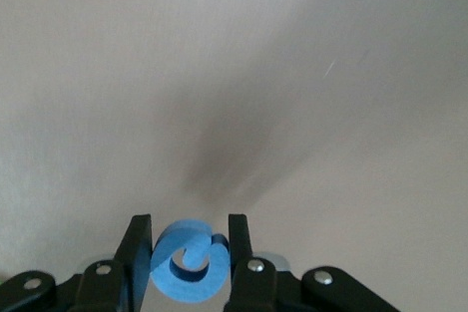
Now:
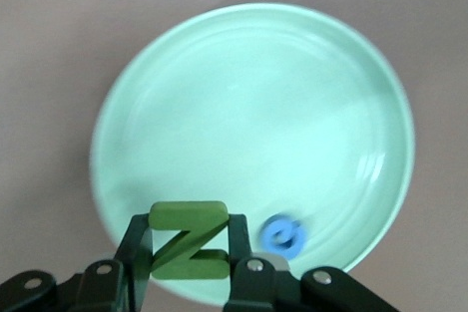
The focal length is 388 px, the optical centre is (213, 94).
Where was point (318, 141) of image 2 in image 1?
out of view
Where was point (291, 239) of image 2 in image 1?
out of view
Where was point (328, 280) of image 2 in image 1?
on the gripper
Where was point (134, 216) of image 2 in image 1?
on the gripper
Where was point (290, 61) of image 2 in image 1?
out of view
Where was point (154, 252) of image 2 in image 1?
moved
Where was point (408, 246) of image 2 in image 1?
out of view
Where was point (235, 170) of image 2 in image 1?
out of view
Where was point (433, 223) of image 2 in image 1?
out of view
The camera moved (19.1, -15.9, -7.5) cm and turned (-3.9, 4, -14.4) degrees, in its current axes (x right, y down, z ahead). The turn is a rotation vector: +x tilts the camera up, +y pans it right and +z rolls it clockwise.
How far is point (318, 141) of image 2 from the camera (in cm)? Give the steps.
In image 1: out of view, so can't triangulate
Depth ~ 25.7 cm
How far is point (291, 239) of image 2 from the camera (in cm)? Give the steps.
In image 1: out of view, so can't triangulate
Depth ~ 26.4 cm
